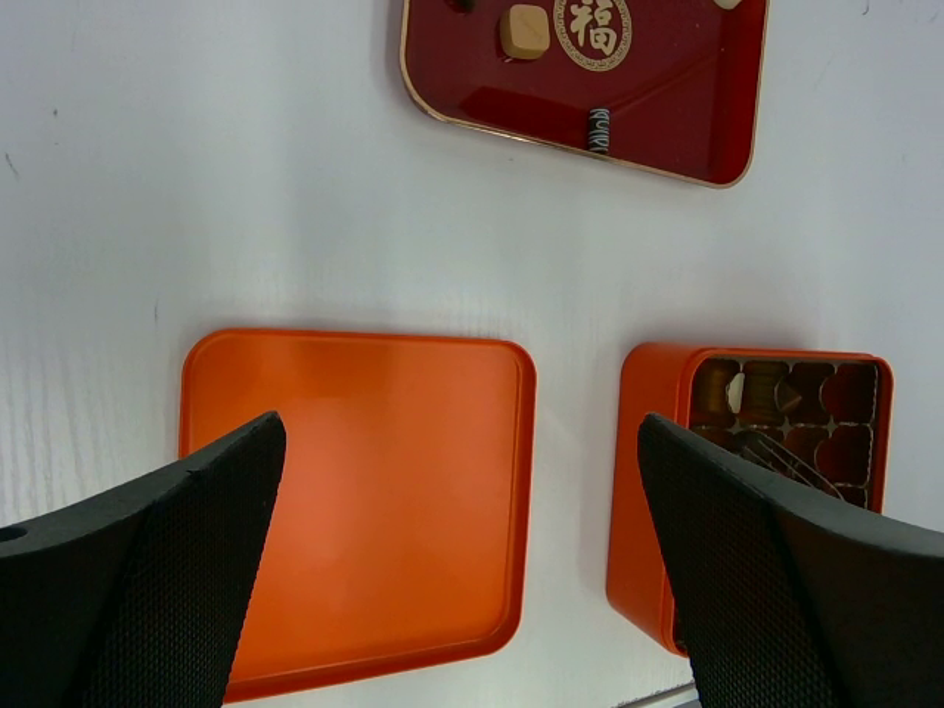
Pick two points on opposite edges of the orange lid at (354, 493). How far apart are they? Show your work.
Real size: about 18.6 cm
Endpoints: (348, 678), (360, 335)
Size in pixels = sqrt((360 - 348)^2 + (678 - 335)^2) = 343 px
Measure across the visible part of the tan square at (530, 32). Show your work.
Real size: about 2.8 cm
Endpoints: (500, 32), (549, 32)
Size in pixels = 549 - 500 = 49 px
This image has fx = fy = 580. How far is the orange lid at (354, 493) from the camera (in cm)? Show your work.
Distance = focal length * real size / size in pixels = 580 * 18.6 / 343 = 31.5 cm
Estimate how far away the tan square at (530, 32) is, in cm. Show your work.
Distance = focal length * real size / size in pixels = 580 * 2.8 / 49 = 33.1 cm
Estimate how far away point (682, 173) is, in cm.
37.8
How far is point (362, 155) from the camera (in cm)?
29.8
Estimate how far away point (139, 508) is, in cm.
8.7
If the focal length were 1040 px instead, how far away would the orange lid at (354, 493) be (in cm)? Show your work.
Distance = focal length * real size / size in pixels = 1040 * 18.6 / 343 = 56.4 cm
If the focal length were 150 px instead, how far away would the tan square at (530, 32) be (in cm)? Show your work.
Distance = focal length * real size / size in pixels = 150 * 2.8 / 49 = 8.6 cm
